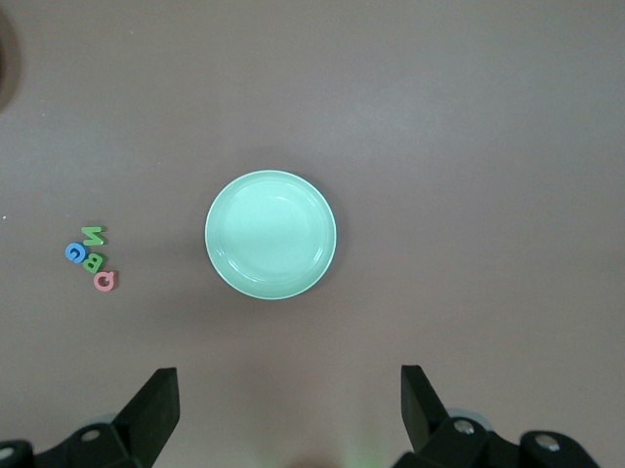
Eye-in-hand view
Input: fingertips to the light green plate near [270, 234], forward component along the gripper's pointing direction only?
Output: About 43.3 centimeters, forward only.
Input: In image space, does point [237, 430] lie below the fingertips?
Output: Yes.
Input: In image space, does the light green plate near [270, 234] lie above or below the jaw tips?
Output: In the image, the light green plate near [270, 234] is above the jaw tips.
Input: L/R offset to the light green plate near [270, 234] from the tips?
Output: 5.5 centimeters to the left.
